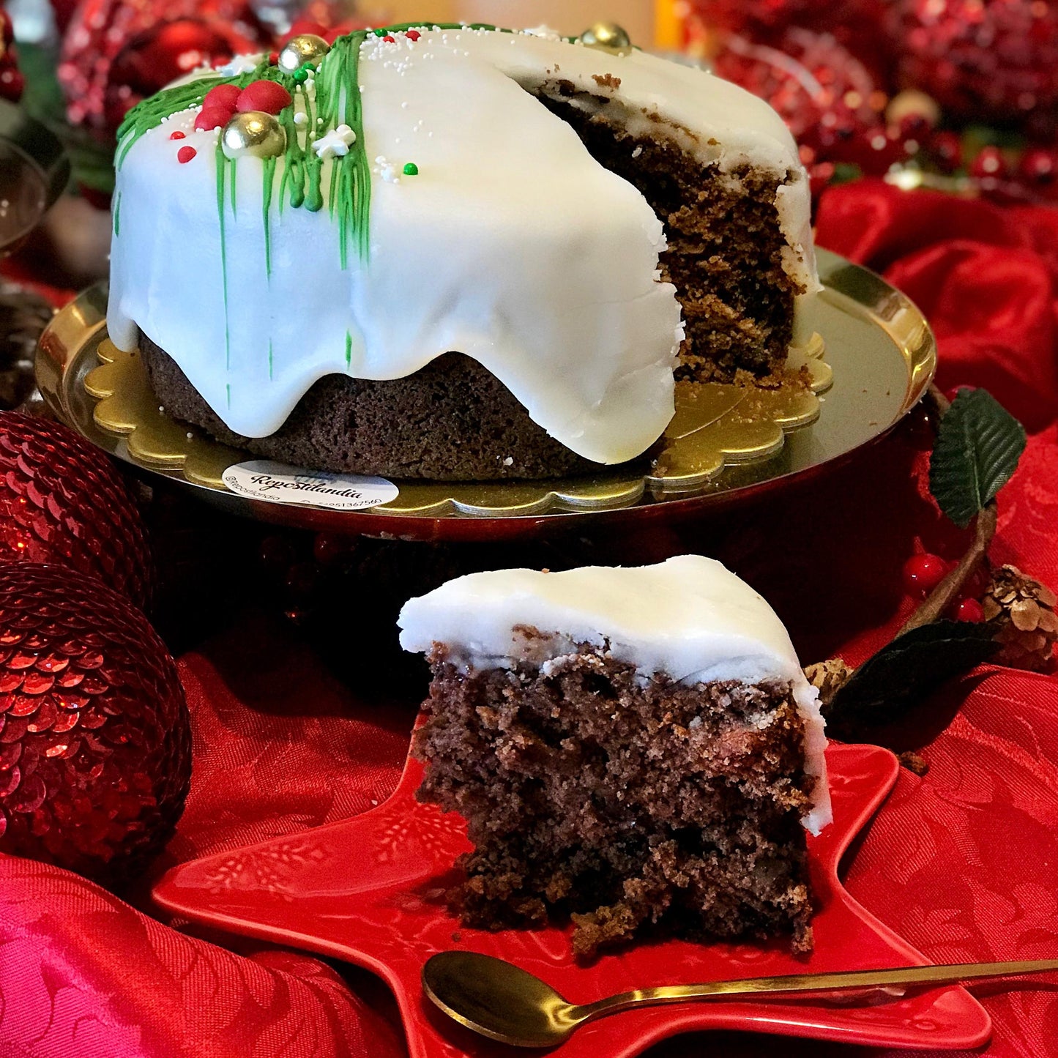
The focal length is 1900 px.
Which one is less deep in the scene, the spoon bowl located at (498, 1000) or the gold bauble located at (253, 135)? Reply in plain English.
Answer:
Of the spoon bowl located at (498, 1000) and the gold bauble located at (253, 135), the one in front from the camera's view is the spoon bowl.
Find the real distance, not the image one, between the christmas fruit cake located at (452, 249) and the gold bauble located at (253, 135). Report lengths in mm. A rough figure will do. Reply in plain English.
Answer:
Going straight from the christmas fruit cake located at (452, 249) to the gold bauble located at (253, 135) covers 57 mm.
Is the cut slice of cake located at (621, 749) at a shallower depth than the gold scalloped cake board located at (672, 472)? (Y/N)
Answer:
Y.
